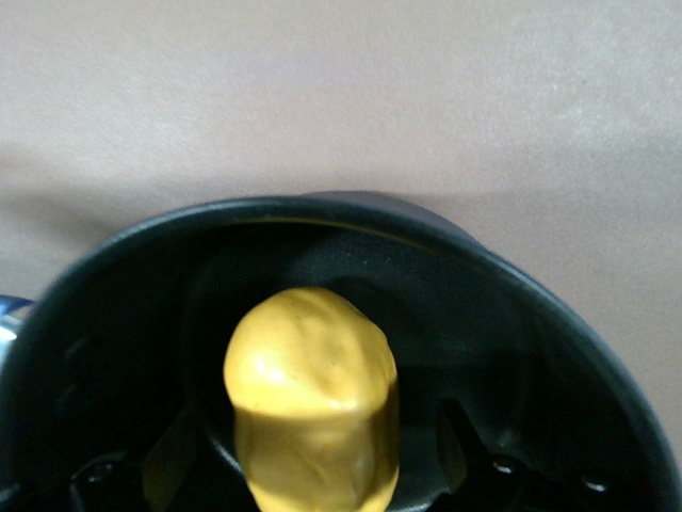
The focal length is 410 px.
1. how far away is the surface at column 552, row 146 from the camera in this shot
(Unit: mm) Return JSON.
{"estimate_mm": 146}
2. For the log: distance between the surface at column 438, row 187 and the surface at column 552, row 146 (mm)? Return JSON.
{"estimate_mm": 42}
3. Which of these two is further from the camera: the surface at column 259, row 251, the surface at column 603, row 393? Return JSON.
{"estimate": "surface at column 259, row 251"}
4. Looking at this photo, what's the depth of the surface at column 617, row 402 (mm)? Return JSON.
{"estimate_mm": 81}
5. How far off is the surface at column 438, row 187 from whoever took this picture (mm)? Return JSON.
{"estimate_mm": 154}
